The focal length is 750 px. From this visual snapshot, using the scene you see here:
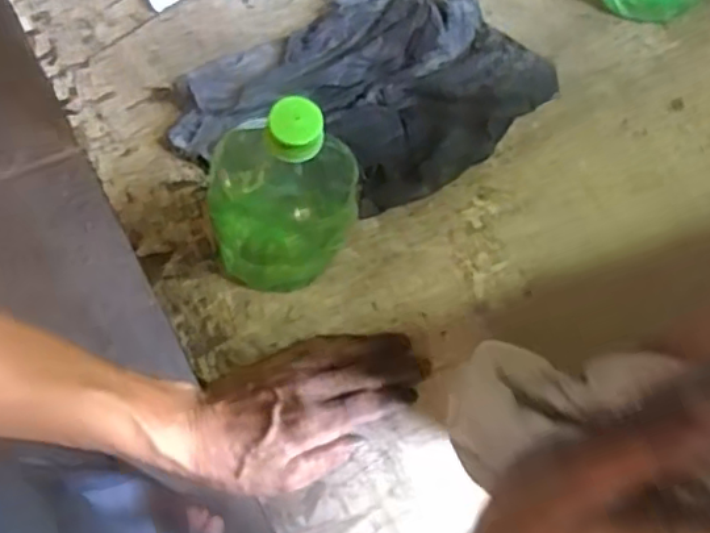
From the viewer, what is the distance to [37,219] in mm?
1478

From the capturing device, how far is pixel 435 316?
1.823 ft

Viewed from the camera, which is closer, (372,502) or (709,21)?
(372,502)

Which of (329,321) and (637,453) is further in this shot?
(329,321)

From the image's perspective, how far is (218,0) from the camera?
65.4 centimetres

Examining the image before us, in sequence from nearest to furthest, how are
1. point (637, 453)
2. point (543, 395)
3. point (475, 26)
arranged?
point (637, 453)
point (543, 395)
point (475, 26)

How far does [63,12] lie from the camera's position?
2.147 feet

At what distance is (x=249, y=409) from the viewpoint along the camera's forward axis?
48.5cm

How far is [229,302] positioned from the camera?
55.8cm

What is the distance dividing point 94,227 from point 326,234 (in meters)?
1.077

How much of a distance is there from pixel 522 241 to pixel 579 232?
45mm

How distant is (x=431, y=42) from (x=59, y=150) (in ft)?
3.592

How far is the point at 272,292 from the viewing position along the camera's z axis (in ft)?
1.837

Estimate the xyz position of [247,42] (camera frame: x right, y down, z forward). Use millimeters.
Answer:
(-94, -197, 652)

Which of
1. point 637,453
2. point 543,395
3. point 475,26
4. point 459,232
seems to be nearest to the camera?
point 637,453

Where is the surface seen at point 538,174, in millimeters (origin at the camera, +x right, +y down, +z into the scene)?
(148, -74, 602)

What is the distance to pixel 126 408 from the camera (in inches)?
17.50

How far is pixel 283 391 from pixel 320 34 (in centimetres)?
31.2

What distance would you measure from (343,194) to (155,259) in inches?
7.50

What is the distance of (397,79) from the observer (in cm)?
61.7

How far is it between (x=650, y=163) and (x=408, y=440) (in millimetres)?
295

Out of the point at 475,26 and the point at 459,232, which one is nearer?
the point at 459,232

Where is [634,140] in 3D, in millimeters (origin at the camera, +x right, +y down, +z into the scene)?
(230, -104, 612)
